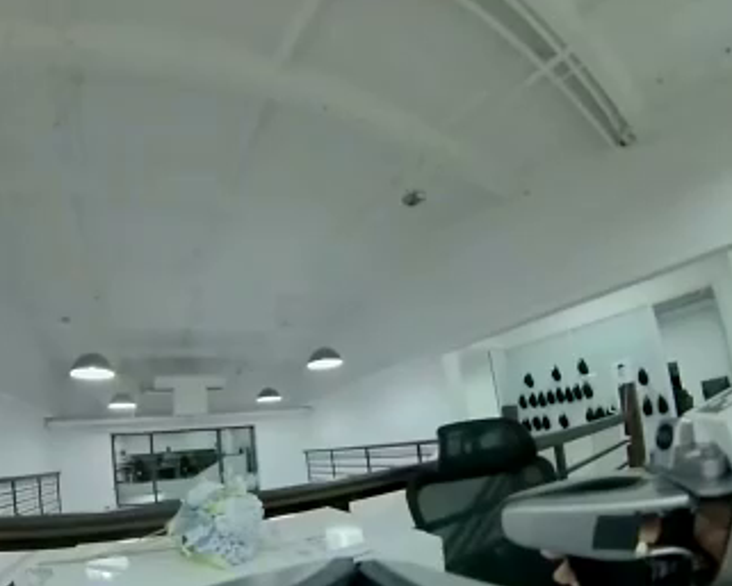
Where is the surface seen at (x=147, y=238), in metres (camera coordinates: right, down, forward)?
(-2.397, -0.708, 3.543)

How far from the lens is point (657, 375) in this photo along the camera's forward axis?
11.982 feet

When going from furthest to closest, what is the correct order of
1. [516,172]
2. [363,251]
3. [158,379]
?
[158,379] > [363,251] > [516,172]

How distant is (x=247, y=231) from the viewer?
12.741ft

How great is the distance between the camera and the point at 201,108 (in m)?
2.455

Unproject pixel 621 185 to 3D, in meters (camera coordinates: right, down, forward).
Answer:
(2.412, -1.152, 2.964)

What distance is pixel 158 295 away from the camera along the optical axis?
14.714 feet

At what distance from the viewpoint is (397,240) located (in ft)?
14.850

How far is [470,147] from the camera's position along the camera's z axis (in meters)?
3.265

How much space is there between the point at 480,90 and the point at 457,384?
387.0cm

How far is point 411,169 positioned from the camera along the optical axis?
11.379 feet

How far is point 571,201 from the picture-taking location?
3.338 metres

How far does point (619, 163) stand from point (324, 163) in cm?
280.4

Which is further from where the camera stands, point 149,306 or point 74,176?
point 149,306

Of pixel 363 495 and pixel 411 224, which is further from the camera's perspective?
pixel 411 224

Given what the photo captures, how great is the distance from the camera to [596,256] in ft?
10.238

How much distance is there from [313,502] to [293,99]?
2.686 m

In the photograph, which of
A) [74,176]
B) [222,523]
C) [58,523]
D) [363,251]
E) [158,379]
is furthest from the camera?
[158,379]

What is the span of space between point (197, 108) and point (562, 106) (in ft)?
9.759

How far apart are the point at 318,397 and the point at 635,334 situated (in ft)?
17.784

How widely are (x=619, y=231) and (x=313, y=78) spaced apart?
293.7 cm

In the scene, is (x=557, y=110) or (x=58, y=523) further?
(x=557, y=110)

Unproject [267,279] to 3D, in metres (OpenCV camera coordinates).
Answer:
(-1.363, -0.219, 4.801)
